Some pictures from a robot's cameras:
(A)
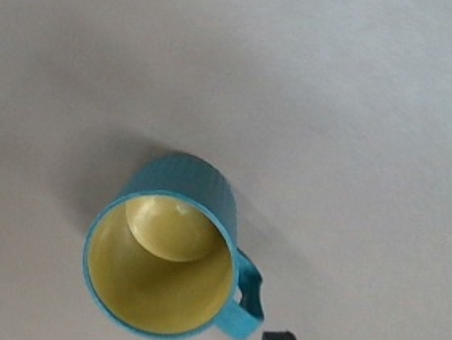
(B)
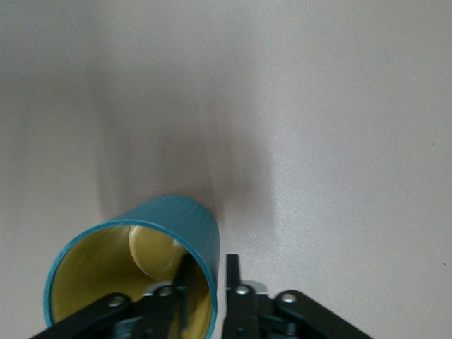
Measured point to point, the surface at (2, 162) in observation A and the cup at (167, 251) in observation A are 13.0 cm apart.
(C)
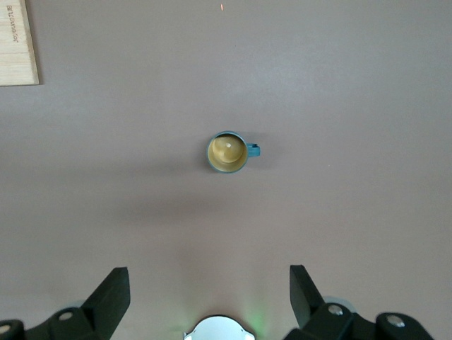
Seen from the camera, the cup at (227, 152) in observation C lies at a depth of 62.2 cm.
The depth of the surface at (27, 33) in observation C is 57.8 cm.
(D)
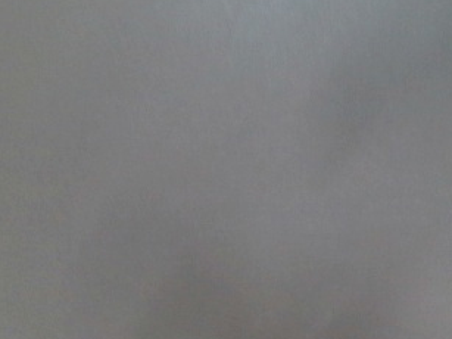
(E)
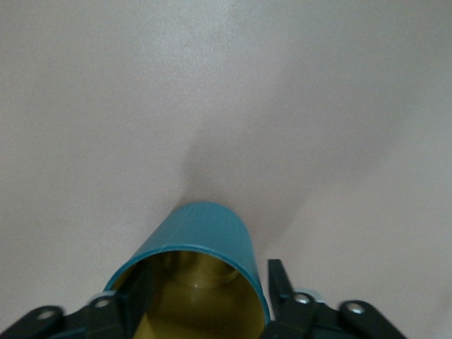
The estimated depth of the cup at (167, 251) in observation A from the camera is 41.6 cm.
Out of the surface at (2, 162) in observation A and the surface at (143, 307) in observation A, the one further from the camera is the surface at (2, 162) in observation A.
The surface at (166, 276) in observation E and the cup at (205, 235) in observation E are 8.4 cm apart.
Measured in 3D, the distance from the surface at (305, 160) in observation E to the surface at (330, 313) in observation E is 13.0 cm.
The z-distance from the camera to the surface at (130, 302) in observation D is 33.1 cm.
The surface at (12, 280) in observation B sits 22.2 cm from the camera.
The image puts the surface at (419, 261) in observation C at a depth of 66.8 cm.
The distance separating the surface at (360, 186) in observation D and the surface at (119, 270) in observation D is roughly 14.5 cm.
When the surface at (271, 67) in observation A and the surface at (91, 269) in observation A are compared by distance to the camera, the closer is the surface at (91, 269) in observation A.
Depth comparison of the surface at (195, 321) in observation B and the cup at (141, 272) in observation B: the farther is the cup at (141, 272) in observation B.
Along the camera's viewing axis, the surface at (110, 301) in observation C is 12.5 cm out.
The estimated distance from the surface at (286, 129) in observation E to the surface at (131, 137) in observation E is 12.0 cm.
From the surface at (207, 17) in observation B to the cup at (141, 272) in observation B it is 20.4 cm.
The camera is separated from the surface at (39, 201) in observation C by 66.8 cm.
